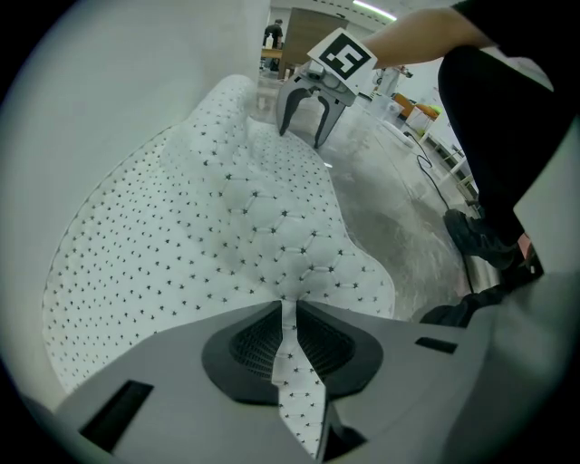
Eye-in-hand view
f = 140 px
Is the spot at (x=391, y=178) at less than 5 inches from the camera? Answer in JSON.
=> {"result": false}
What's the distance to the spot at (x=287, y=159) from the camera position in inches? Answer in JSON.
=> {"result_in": 7.9}
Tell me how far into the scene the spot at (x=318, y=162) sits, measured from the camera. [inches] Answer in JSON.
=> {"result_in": 8.5}
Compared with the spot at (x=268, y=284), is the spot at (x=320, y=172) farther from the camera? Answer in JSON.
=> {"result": true}
